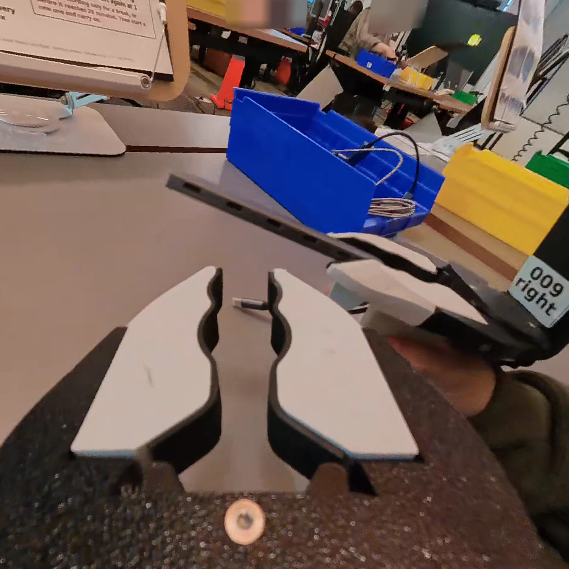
The spot at pixel (191,396) is at a depth of 7.0 centimetres.
The estimated distance from the spot at pixel (199,73) to the spot at pixel (525,445) is 486.6 centimetres.
The estimated depth of the spot at pixel (229,82) from the camera is 315.9 centimetres.
In this photo, of the spot at pixel (525,445) and the spot at pixel (345,48), the more distant one is the spot at pixel (345,48).
The direct distance between the spot at pixel (229,82) and the spot at pixel (191,396) works out to 369.6 centimetres.
The estimated depth of the spot at pixel (360,461) from the camera is 6.2 centimetres.
